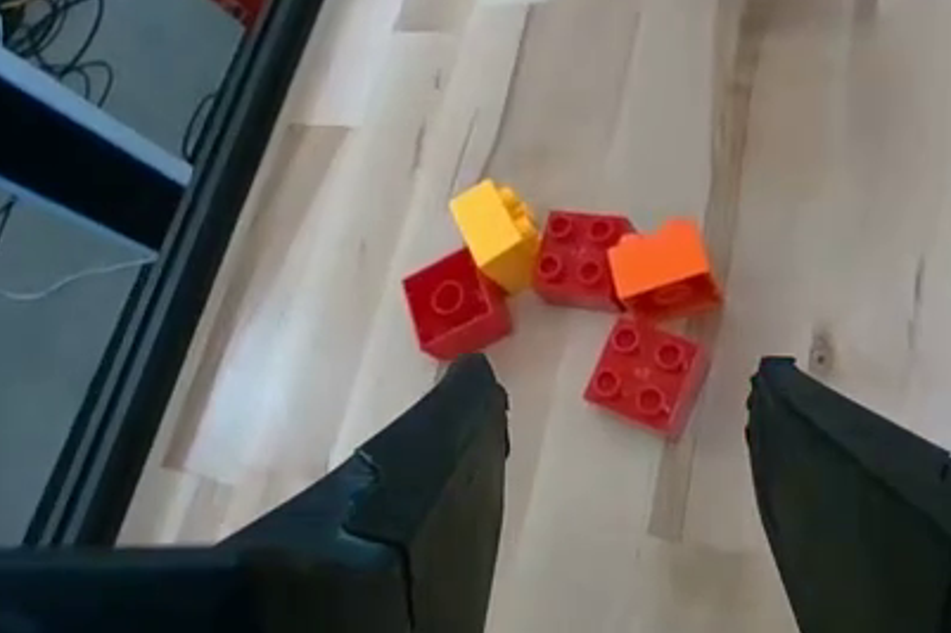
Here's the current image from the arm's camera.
To find the orange brick at [660, 264] in the image after spotting the yellow cube at [492, 214], should I look right or left?
right

If I drag the orange brick at [660, 264] straight away from the yellow cube at [492, 214], which way does it move in the image, left or right?
right

